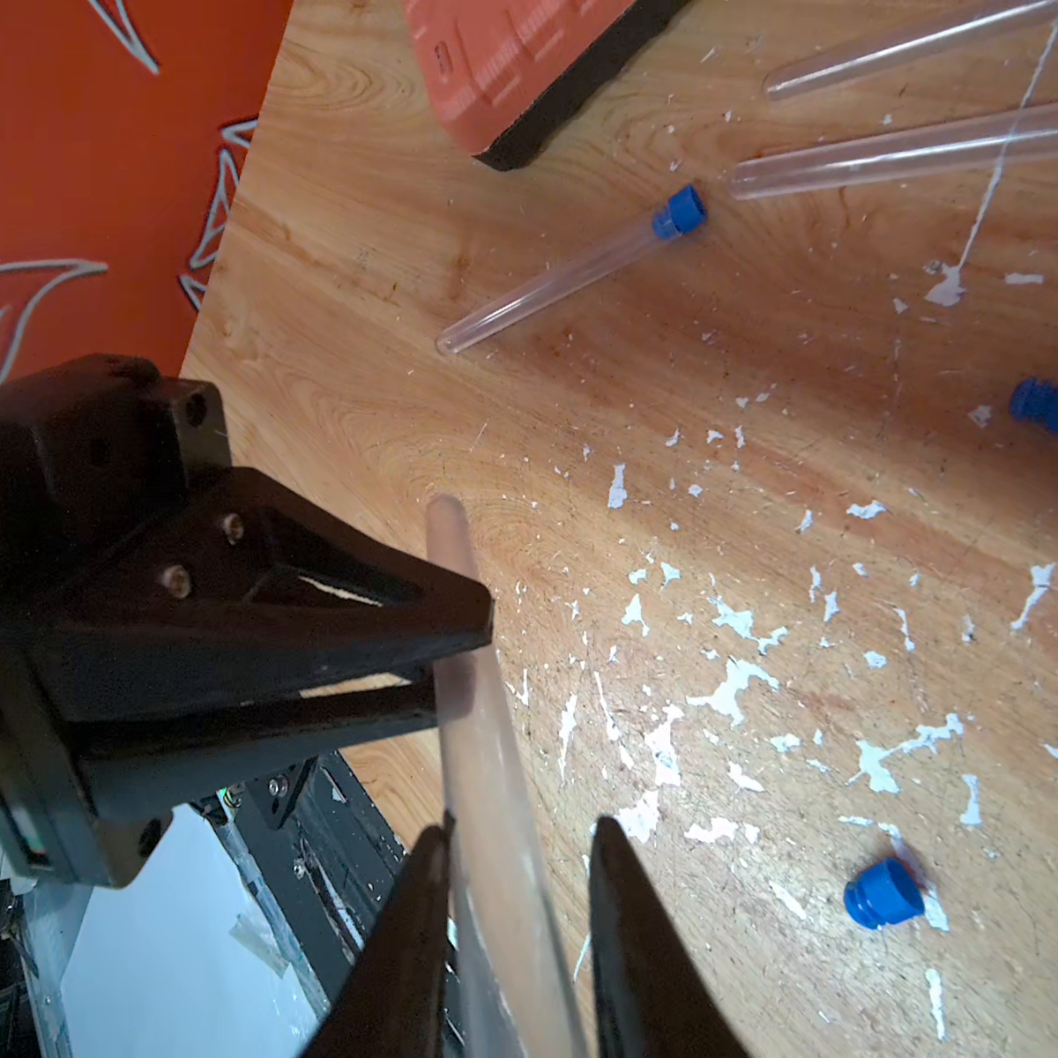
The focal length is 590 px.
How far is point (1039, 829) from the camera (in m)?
0.180
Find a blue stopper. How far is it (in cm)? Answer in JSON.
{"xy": [879, 897], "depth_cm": 19.2}
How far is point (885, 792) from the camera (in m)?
0.204
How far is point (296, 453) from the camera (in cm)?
44.4
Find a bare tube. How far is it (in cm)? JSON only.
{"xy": [938, 34], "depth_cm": 21.7}
